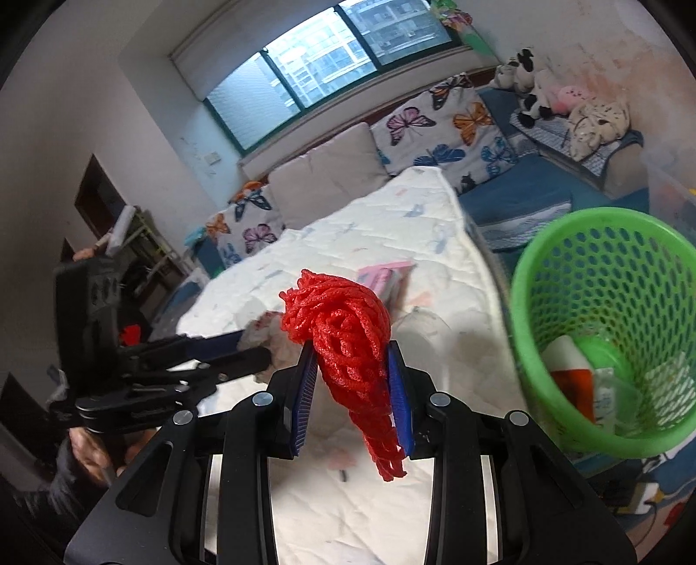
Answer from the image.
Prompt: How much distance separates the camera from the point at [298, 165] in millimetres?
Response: 1204

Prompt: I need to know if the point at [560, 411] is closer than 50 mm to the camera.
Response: no

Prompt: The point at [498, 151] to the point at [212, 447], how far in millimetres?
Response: 1277

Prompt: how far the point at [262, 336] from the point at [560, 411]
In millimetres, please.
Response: 224

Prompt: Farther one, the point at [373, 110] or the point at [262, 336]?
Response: point at [373, 110]

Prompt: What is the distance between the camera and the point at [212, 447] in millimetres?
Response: 60

